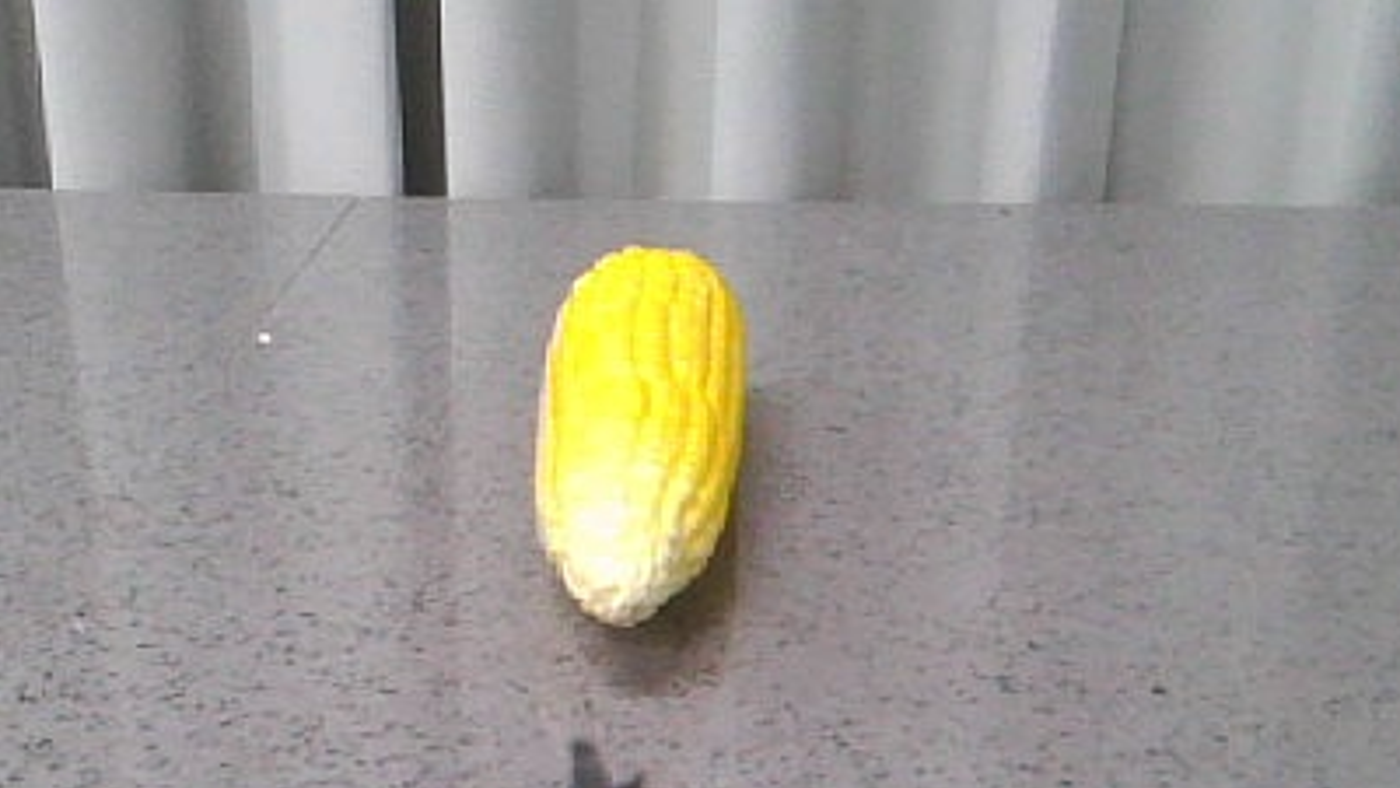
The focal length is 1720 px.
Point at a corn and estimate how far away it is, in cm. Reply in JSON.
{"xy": [642, 429], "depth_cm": 36.8}
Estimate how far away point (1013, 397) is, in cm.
50.3
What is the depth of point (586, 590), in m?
0.333
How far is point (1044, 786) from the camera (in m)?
0.310
